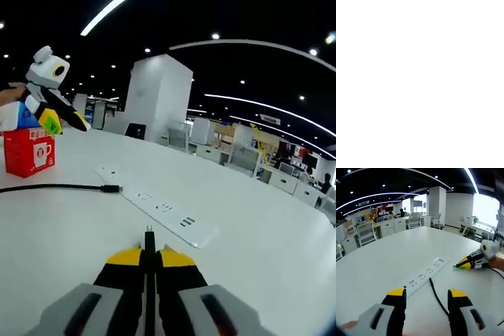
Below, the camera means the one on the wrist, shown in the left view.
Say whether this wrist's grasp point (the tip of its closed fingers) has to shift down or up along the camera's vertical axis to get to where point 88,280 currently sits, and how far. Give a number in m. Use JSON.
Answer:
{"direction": "down", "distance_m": 0.024}

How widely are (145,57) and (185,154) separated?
10.986 ft

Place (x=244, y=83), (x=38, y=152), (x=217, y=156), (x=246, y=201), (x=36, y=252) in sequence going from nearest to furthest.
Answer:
(x=36, y=252) → (x=38, y=152) → (x=246, y=201) → (x=217, y=156) → (x=244, y=83)

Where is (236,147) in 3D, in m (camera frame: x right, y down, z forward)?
(0.934, -0.275, 1.836)

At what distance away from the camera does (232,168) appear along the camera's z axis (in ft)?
6.213

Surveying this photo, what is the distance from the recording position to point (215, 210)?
24.6 centimetres

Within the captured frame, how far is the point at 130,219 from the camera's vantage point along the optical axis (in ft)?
0.563

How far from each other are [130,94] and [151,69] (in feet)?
2.520

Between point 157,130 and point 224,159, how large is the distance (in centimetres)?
138.2

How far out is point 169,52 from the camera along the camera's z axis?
2.574m

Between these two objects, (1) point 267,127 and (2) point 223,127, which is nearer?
(2) point 223,127

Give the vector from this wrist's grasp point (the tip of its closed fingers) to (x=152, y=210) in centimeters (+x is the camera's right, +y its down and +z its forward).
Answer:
(-1.6, -0.3, 7.8)

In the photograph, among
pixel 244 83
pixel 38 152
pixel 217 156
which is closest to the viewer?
pixel 38 152

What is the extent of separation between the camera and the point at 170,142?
256.3cm

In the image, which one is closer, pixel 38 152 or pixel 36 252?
pixel 36 252

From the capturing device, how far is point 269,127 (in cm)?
500.1

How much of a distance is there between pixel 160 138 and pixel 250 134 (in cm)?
491.4

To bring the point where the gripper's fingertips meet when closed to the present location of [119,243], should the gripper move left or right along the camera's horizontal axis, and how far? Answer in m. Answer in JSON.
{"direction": "left", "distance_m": 0.043}

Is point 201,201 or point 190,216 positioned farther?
point 201,201

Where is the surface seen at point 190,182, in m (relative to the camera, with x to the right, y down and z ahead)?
(0.055, 0.035, 0.361)

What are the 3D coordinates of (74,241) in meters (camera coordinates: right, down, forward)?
(-0.090, 0.071, 0.109)

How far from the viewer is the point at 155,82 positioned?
8.437ft

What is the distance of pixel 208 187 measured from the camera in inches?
14.01

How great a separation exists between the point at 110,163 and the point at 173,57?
3579 millimetres

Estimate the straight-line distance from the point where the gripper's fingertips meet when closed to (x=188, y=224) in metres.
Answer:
0.069

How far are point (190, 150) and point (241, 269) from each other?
2.323 meters

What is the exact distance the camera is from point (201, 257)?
13.3 centimetres
